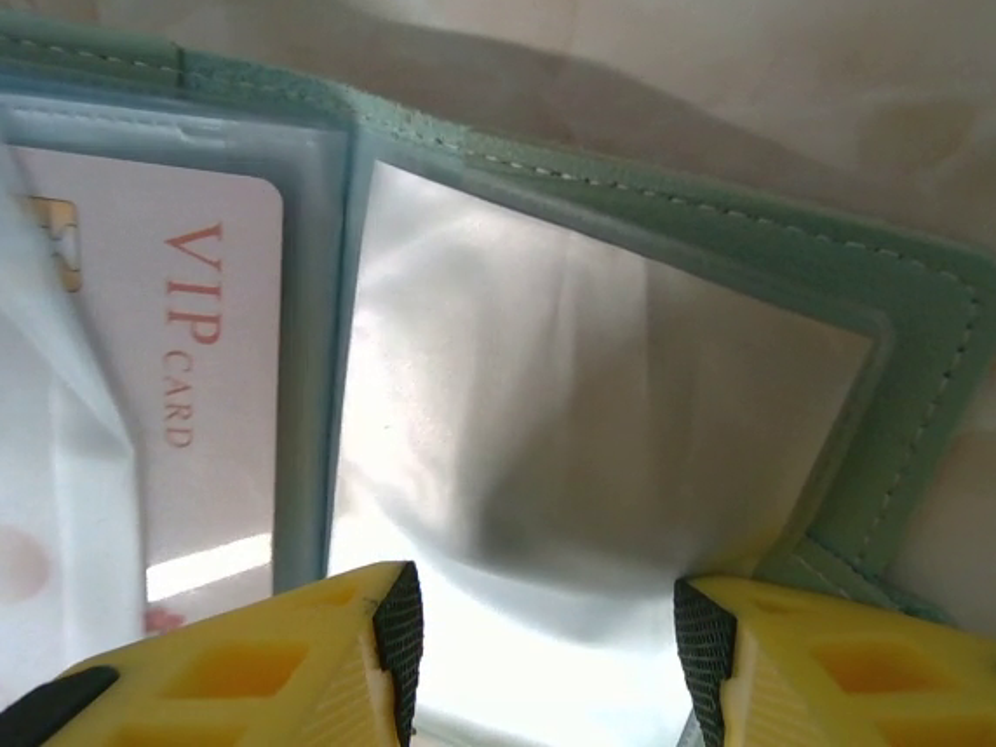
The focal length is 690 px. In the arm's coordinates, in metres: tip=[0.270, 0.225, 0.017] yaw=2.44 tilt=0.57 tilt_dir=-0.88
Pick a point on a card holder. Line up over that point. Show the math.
Card holder: pixel (930, 302)
Spot straight below the gripper: (592, 560)
Error right in the image: about 0.036 m
Error up in the image: about 0.045 m
Image right, in the arm's axes = (cos(yaw), sin(yaw)) = (cos(2.44), sin(2.44)) = (-0.764, 0.645)
Image up, in the arm's axes = (-sin(yaw), cos(yaw)) = (-0.645, -0.764)
Move = error right * image right + error up * image up = 0.036 * (-0.764, 0.645) + 0.045 * (-0.645, -0.764) = (-0.057, -0.011) m
New position = tip + move = (0.270, 0.225) + (-0.057, -0.011) = (0.213, 0.214) m
Distance to move = sqrt((-0.057)^2 + (-0.011)^2) = 0.058 m
Already lined up (within 0.02 m)? 0.058 >= 0.02, so no
